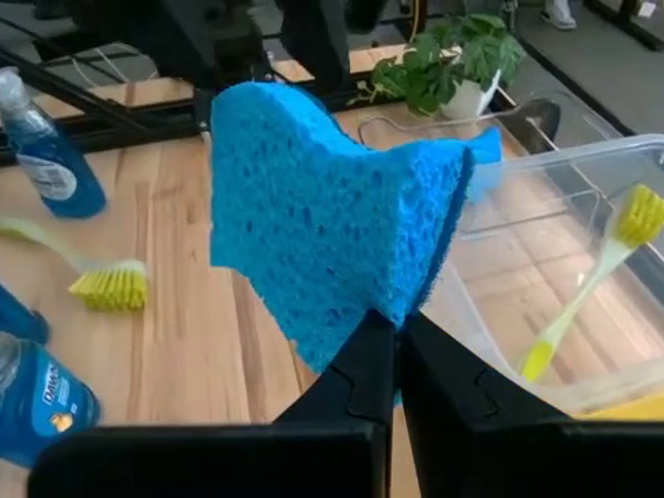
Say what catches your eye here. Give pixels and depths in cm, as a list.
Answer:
- yellow-green brush (591, 285): 36.9 cm
- sponge (328, 228): 10.9 cm

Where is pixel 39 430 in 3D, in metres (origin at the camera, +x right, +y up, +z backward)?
(-0.201, -0.125, -0.318)

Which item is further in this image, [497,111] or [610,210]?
[497,111]

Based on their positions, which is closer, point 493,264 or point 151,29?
point 151,29

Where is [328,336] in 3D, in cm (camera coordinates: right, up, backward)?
(-0.1, -2.3, -11.7)

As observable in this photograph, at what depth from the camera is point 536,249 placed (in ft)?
1.577

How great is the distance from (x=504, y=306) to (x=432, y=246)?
380 millimetres

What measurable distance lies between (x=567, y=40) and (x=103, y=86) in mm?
2747

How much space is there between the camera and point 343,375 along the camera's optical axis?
7.1 cm

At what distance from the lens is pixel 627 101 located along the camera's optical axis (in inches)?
84.77

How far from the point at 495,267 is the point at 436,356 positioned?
420mm

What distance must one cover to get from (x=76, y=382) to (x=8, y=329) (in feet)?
0.285

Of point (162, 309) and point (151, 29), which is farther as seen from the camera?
point (162, 309)

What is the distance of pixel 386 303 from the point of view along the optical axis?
9.4 centimetres

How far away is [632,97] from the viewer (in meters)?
2.178

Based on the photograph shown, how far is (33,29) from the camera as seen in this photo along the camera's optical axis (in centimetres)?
77.3

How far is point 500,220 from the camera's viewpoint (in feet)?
1.242

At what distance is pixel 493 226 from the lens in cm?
38.4
